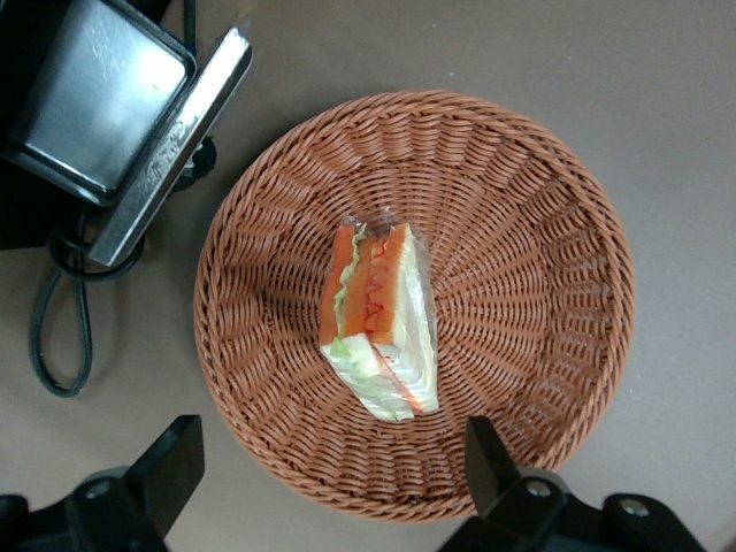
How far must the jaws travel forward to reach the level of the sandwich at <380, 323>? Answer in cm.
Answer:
6.0
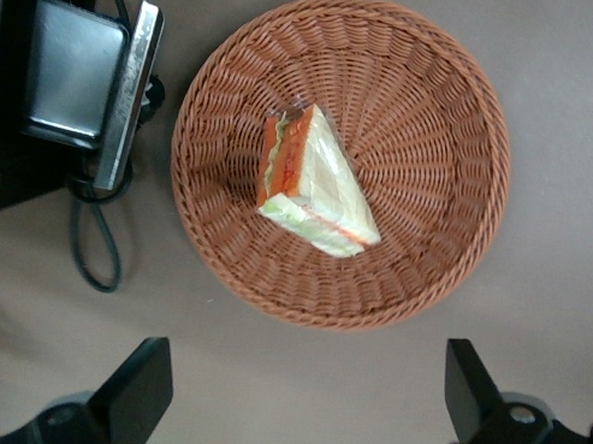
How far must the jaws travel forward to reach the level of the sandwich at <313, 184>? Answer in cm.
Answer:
18.4
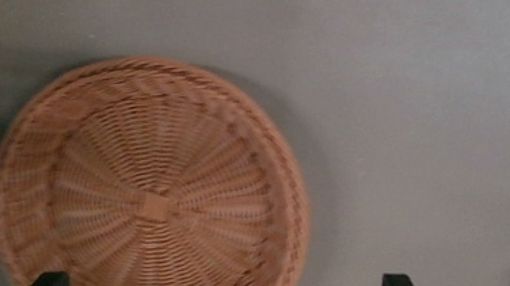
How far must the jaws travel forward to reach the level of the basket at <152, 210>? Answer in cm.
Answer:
33.2
